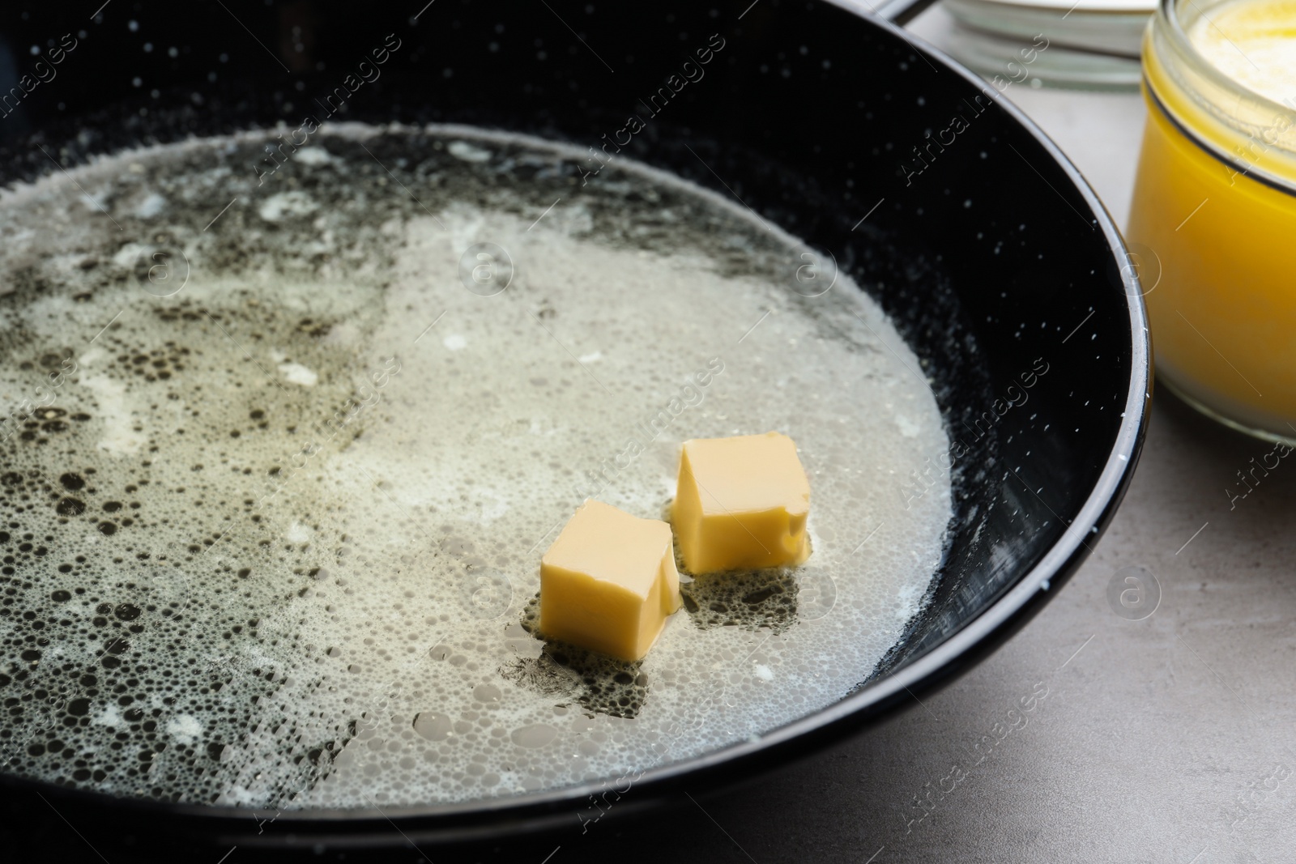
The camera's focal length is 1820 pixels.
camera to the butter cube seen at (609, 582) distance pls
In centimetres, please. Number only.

30.3

